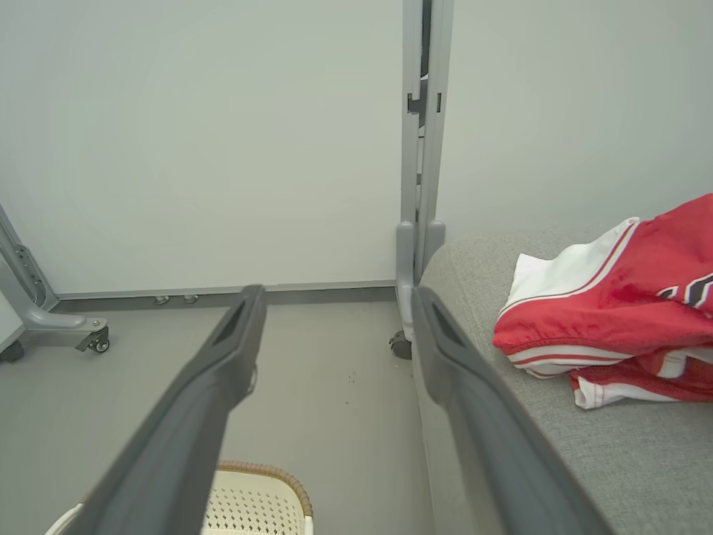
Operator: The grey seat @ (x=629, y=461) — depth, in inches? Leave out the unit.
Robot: 9.7
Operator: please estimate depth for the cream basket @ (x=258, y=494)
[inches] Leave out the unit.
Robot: 18.3
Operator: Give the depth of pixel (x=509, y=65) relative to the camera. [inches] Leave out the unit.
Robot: 28.7
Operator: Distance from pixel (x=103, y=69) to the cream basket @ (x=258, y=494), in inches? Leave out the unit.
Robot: 33.3
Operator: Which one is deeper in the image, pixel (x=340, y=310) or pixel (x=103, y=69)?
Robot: pixel (x=340, y=310)
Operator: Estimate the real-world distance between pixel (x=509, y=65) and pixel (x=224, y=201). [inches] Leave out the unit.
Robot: 25.9
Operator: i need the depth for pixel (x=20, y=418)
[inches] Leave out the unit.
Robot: 27.8
